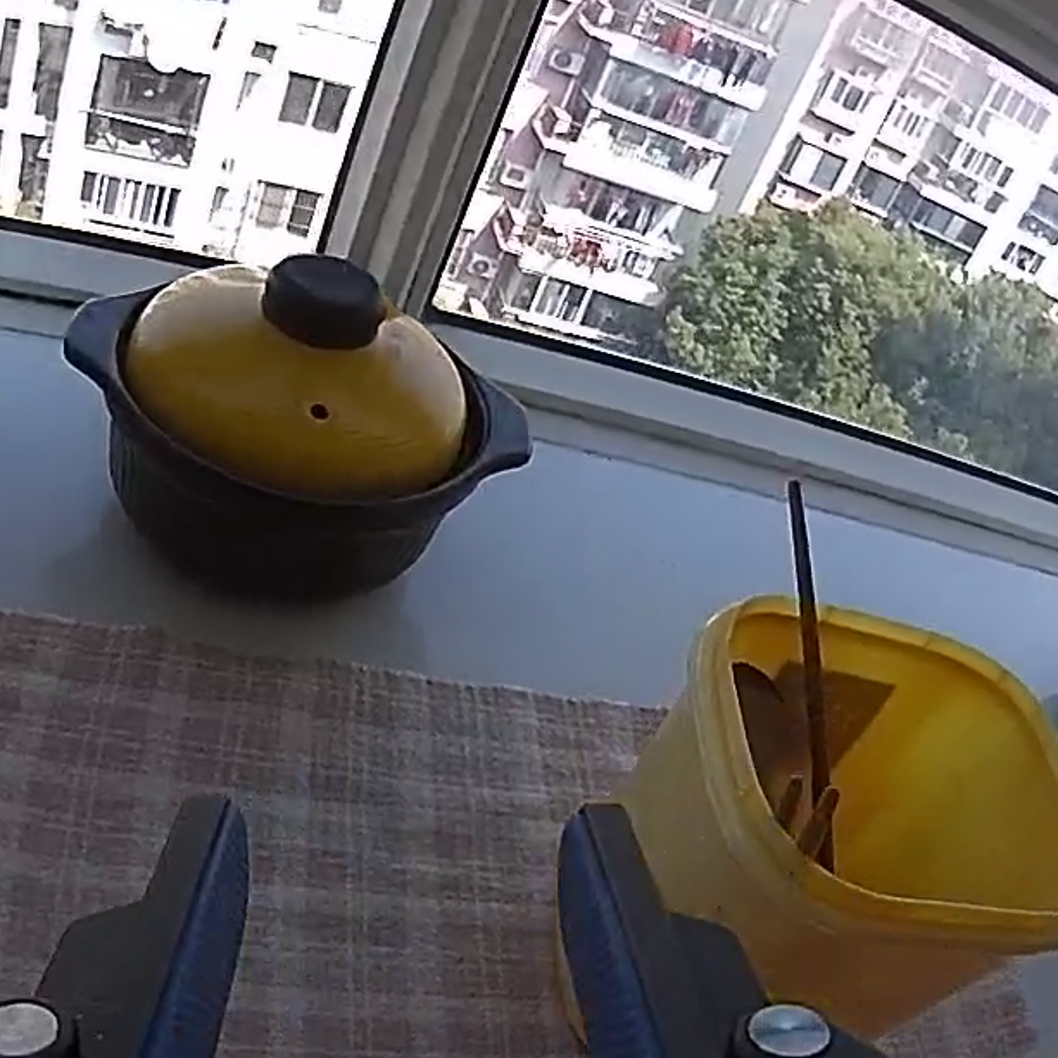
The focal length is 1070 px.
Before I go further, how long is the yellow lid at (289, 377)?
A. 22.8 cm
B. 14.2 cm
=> B. 14.2 cm
